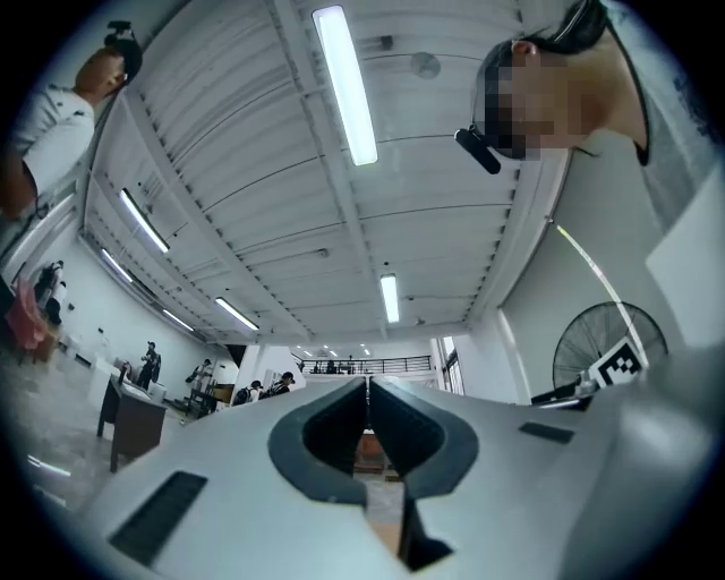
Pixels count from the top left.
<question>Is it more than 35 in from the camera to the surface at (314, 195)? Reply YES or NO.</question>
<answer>YES</answer>
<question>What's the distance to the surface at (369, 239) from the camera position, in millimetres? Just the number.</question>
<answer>2021</answer>
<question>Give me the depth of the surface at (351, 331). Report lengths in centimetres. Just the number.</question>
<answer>403.1</answer>
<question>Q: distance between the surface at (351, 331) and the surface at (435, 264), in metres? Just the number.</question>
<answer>2.570</answer>
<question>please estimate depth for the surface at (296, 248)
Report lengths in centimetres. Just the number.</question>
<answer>213.6</answer>
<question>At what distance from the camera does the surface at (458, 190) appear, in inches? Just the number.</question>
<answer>58.2</answer>
